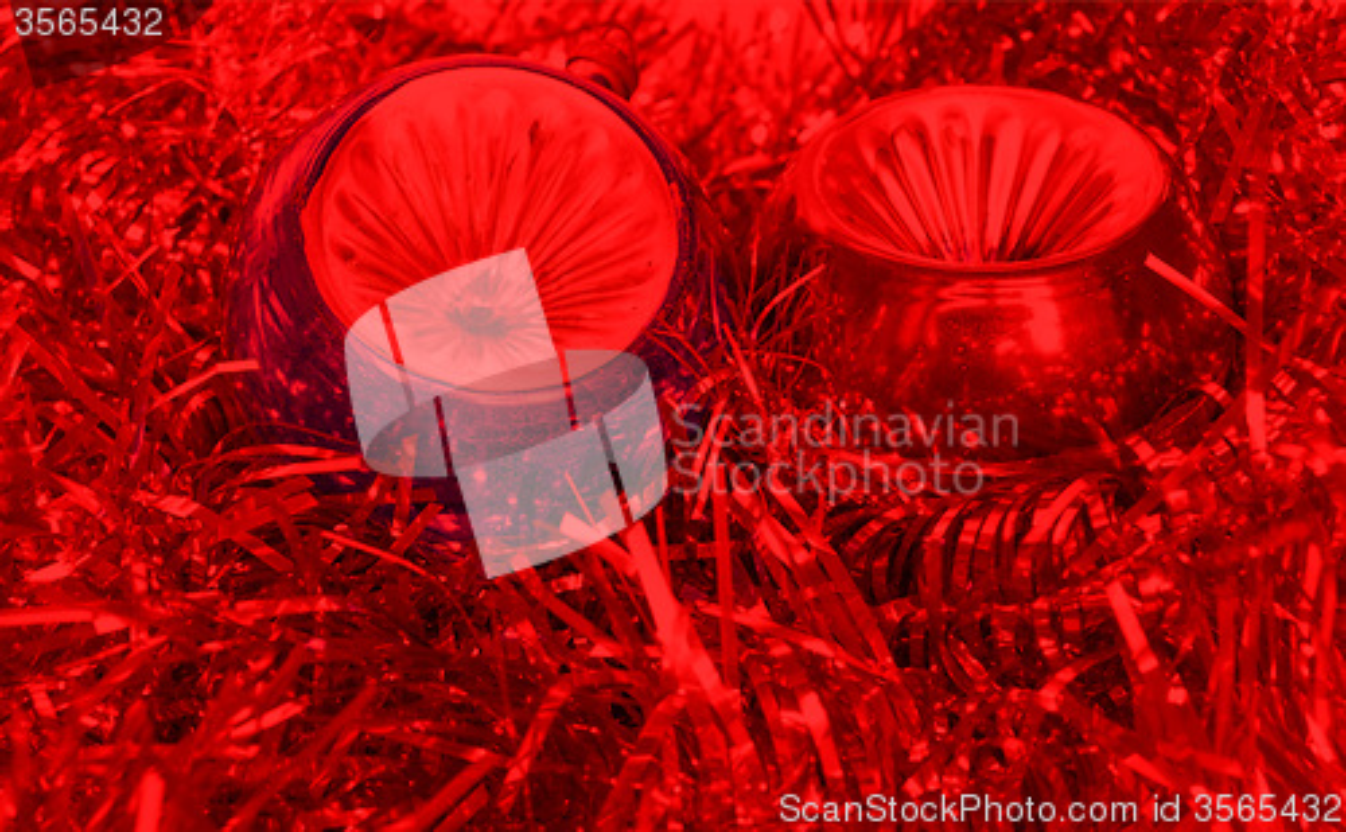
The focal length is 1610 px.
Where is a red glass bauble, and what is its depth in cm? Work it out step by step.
Pixel: (467, 208)
Edge pixels: (235, 267), (703, 197)
Size in pixels = √((703 - 235)² + (267 - 197)²) = 473 px
True size ≈ 6.8 cm
Distance from the camera = focal length × true size / size in pixels = 1610 × 6.8 / 473 = 23.1 cm
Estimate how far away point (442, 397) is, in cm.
21.5
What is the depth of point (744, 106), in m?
0.300
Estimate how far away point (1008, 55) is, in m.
0.294
